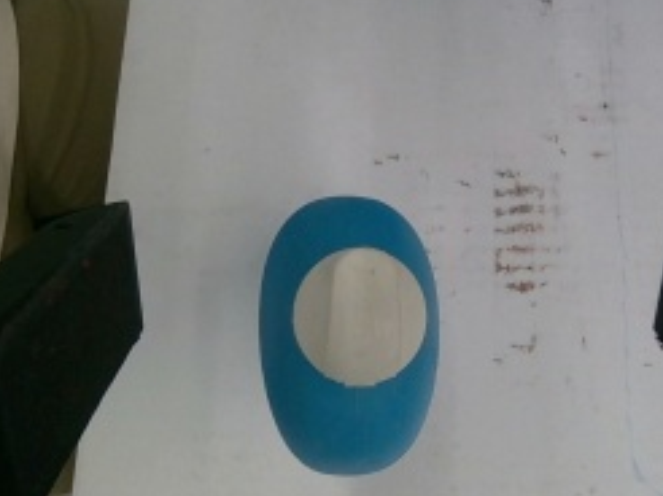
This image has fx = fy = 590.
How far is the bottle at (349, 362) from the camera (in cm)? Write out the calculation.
True span ~ 8.2 cm
Edge pixels: (349, 198), (349, 473)
Span in the image = 473 - 198 = 275 px
Distance from the camera = focal length * true span / span in the image = 590 * 8.2 / 275 = 17.6 cm
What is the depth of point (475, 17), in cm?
36.5
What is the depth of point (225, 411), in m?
0.32
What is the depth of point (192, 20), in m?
0.35
